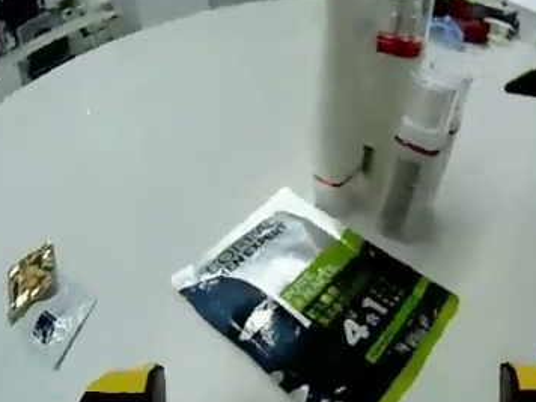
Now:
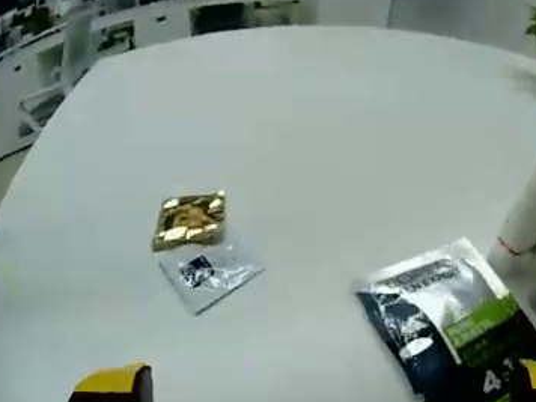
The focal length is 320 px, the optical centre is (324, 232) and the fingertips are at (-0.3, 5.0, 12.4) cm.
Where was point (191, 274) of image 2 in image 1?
[41, 332]
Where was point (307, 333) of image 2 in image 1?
[146, 348]
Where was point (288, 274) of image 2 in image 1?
[118, 297]
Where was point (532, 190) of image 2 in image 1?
[323, 110]
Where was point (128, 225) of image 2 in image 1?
out of view
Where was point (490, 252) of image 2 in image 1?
[314, 193]
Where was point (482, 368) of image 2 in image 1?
[338, 320]
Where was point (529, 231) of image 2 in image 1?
[341, 154]
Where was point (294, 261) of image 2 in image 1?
[119, 281]
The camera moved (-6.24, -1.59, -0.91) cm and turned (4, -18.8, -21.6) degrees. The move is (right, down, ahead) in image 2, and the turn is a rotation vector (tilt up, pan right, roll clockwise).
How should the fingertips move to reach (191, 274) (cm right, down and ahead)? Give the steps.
Match in image 1: (41, 332)
Lens distortion: too large to triangulate
Depth by eye ≈ 22.4 cm
Right of the camera ≈ -10.0 cm
Down from the camera ≈ 3.2 cm
From the fingertips = (right, down, depth) - fingertips = (-10.0, 3.2, 22.4) - (-0.3, 5.0, 12.4) = (-9.7, -1.8, 10.0) cm
Between the fingers? no
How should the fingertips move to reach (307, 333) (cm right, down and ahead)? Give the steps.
Match in image 1: (146, 348)
Lens distortion: too large to triangulate
Depth by eye ≈ 20.1 cm
Right of the camera ≈ -1.1 cm
Down from the camera ≈ 6.6 cm
From the fingertips = (right, down, depth) - fingertips = (-1.1, 6.6, 20.1) - (-0.3, 5.0, 12.4) = (-0.8, 1.6, 7.7) cm
Between the fingers? no
